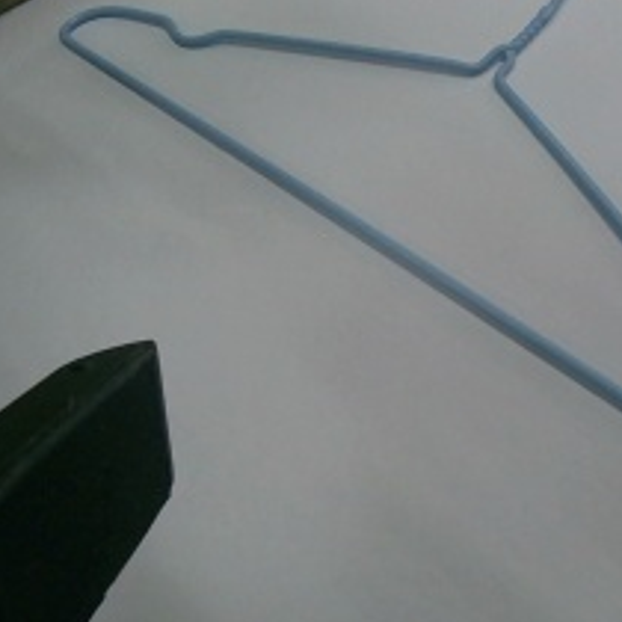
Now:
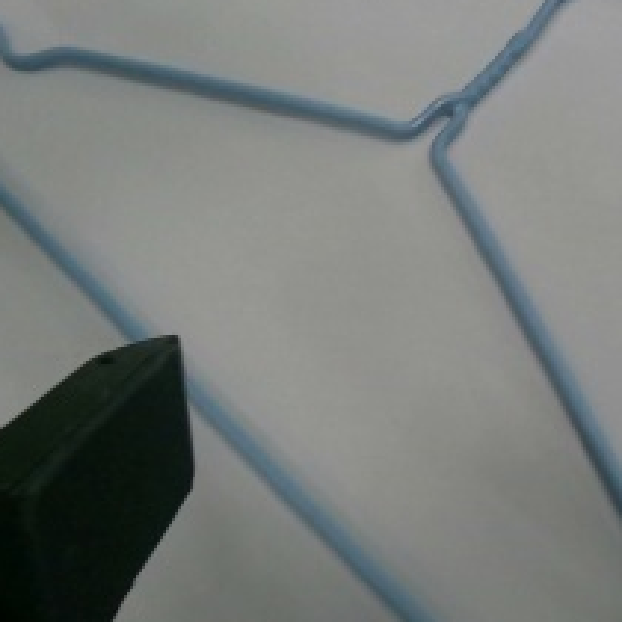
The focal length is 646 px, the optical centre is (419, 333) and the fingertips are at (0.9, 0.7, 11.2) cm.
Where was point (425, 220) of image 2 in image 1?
[496, 121]
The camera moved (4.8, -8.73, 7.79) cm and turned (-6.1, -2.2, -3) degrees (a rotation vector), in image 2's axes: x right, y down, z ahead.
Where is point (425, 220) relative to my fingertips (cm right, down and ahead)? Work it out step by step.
In image 1: (496, 121)
Lens distortion: small
Corrected for the turn = (496, 121) rotated by (6.1, 2.2, 3) degrees = (538, 46)
Parallax in y = 46 - 220 = -174 px
Pixels from centre = 46 - 333 = -287 px
Depth = (focal length × move down - pixels from centre × move ahead) / parallax = (646 × (-8.73) - (-287) × 7.79) / (-174) = (-5639.58 - (-2235.73)) / (-174) = -3403.85 / (-174) = 19.6 cm
Right of the camera = (x - centre x) × depth / focal length = (425 - 419) × 19.6 / 646 = 0.2 cm
Down from the camera = (y - centre y) × depth / focal length = (220 - 333) × 19.6 / 646 = -3.4 cm
Offset = (right, down, depth) - fingertips = (0.2, -3.4, 19.6) - (0.9, 0.7, 11.2) = (-0.7, -4.1, 8.4) cm
Is that point where the fingertips would close? no
